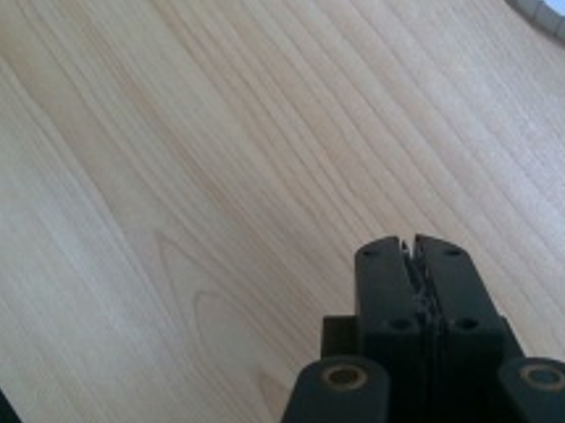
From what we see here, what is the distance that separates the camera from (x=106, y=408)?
24.9 centimetres

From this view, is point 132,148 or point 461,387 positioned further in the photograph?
point 132,148

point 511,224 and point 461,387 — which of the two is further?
point 511,224

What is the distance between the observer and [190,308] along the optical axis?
0.24m

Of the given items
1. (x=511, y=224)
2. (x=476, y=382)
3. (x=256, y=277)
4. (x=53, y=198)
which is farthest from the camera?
(x=53, y=198)

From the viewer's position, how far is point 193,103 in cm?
24.9

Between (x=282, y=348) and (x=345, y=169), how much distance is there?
0.250 feet

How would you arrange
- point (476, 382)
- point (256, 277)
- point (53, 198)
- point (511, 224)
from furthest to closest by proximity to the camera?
point (53, 198)
point (256, 277)
point (511, 224)
point (476, 382)

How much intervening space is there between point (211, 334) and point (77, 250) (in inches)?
2.76

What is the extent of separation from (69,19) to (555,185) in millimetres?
216

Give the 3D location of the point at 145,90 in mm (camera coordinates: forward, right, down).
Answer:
(255, -56, -51)

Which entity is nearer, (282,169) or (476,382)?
(476,382)

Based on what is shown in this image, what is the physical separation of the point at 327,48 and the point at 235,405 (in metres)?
0.15

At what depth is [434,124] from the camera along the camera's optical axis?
0.22 metres

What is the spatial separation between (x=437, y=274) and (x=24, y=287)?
0.717ft

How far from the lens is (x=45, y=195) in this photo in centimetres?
26.5

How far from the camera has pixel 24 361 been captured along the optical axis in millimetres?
261

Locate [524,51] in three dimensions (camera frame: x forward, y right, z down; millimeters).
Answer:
(213, 93, -62)

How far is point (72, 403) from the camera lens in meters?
0.25

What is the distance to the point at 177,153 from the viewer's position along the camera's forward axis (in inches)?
9.80

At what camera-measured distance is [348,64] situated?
0.23 metres

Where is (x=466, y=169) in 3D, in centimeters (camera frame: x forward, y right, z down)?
(21.6, 7.1, -1.6)

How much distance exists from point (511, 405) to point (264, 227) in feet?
0.58
